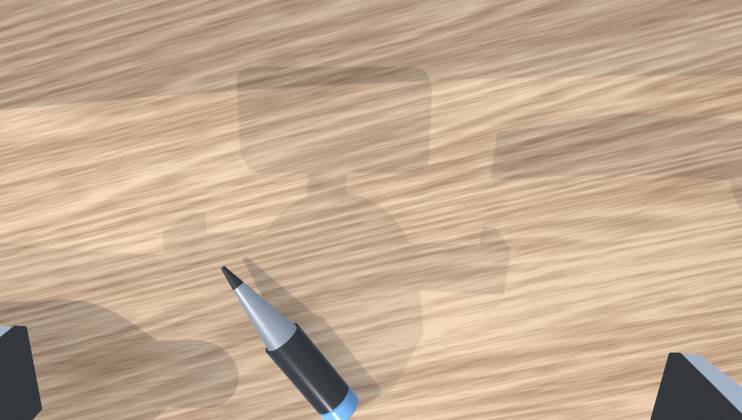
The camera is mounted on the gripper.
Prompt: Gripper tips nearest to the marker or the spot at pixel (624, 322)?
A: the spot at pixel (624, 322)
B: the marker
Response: B

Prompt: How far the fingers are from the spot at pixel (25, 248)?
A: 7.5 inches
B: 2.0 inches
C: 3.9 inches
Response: A

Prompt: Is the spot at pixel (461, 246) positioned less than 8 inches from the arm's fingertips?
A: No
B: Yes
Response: B

